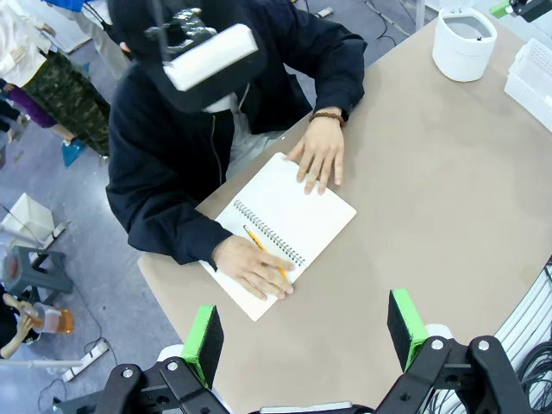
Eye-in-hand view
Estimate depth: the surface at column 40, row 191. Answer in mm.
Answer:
Approx. 2088 millimetres
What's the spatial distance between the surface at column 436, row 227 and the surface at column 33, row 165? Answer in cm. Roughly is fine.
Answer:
Approx. 308 centimetres
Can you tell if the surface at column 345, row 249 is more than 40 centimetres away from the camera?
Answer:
Yep
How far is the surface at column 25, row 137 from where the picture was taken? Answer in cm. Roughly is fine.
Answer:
Approx. 244 centimetres
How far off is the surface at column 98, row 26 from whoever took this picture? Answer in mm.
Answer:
Approx. 1266 millimetres
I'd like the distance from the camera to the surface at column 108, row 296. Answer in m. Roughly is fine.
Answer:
Approx. 1.63 metres
